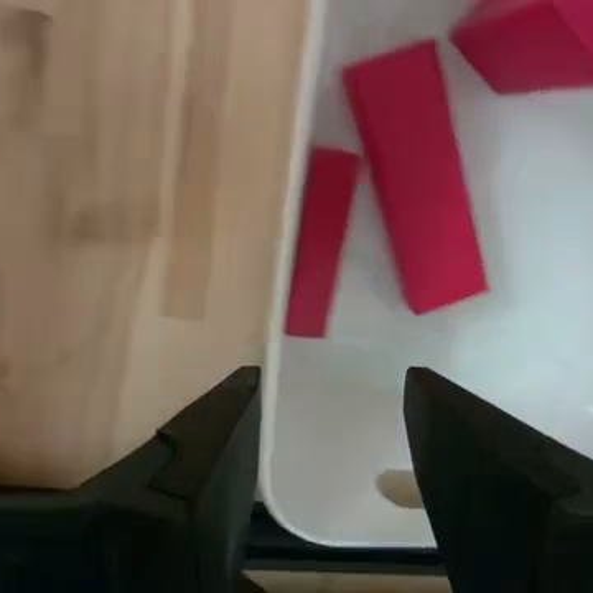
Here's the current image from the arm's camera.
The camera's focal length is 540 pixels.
Query: lateral offset of the orange-red cube block at (537,43) from the gripper fingers?
Result: 58 mm to the right
Query: How far ahead of the fingertips is the longer red block at (331,163), measured along the gripper's pointing direction?
Result: 95 mm
Query: Is the orange-red cube block at (537,43) higher or lower than the gripper's aim point in the wrist camera, and by what distance?
Result: 73 mm up
